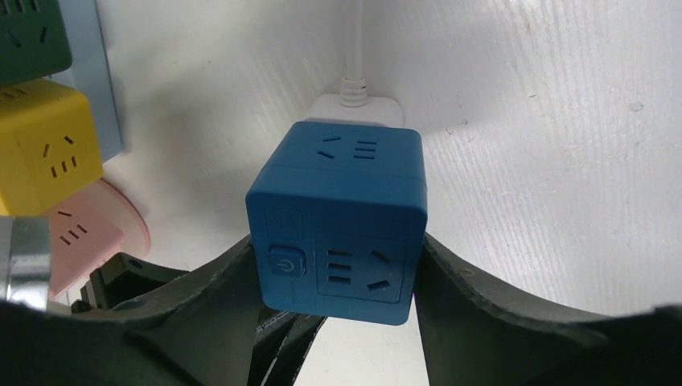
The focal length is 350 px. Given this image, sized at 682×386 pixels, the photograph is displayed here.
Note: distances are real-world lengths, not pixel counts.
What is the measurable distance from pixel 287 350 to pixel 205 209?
124 mm

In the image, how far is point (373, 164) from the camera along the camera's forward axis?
0.402ft

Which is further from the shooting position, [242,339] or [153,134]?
[153,134]

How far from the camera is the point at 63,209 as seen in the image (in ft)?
0.77

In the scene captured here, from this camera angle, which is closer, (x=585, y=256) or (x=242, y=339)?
(x=242, y=339)

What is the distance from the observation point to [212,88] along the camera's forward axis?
20.4cm

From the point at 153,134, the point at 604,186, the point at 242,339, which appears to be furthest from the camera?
the point at 153,134

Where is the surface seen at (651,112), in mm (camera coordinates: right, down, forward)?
(141, -37, 153)

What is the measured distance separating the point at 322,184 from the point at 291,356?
0.438 feet

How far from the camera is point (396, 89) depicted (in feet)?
0.58

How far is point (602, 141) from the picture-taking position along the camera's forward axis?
0.17 meters

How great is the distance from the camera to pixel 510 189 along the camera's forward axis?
190mm

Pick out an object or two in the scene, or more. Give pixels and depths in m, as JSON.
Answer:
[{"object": "blue cube plug", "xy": [338, 218], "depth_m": 0.110}, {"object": "yellow cube", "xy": [44, 145], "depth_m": 0.181}, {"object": "green cube", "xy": [33, 36], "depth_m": 0.160}]

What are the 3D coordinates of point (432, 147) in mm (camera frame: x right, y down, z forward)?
(51, -26, 189)

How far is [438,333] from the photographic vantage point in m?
0.10

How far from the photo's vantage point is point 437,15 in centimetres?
15.4

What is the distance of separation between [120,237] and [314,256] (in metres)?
0.20

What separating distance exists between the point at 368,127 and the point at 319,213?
5.3 centimetres
